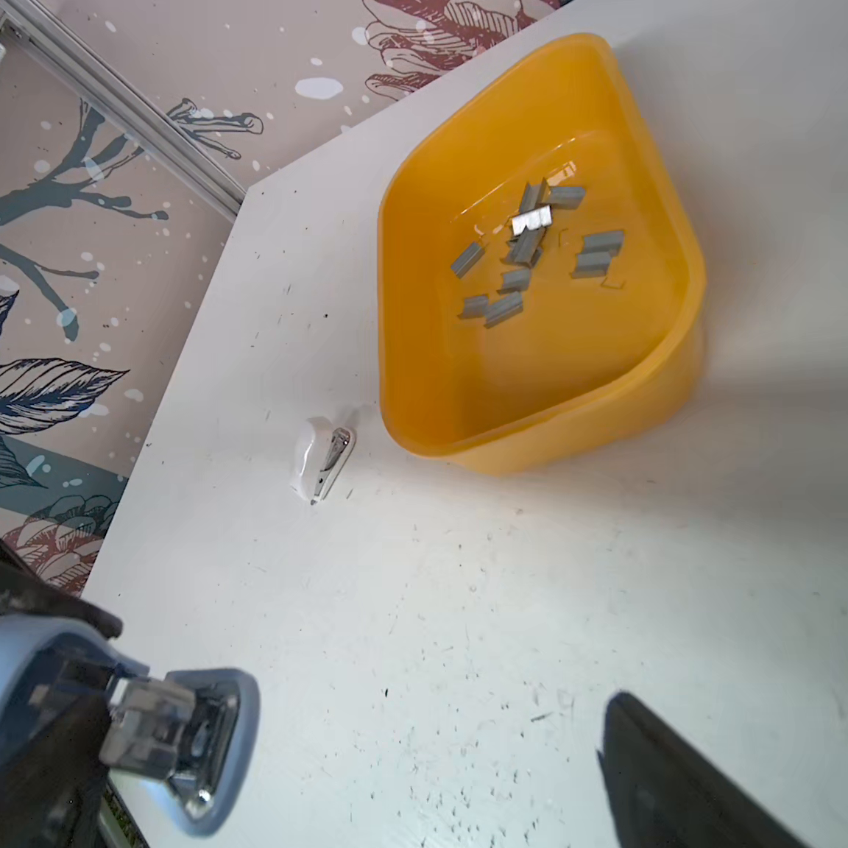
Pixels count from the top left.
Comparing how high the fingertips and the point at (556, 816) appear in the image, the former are higher.
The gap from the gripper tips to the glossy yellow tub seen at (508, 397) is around 247 mm.
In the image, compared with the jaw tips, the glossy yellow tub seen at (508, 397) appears higher.
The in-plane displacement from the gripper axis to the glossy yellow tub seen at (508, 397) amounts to 98 mm to the right and 33 mm down.
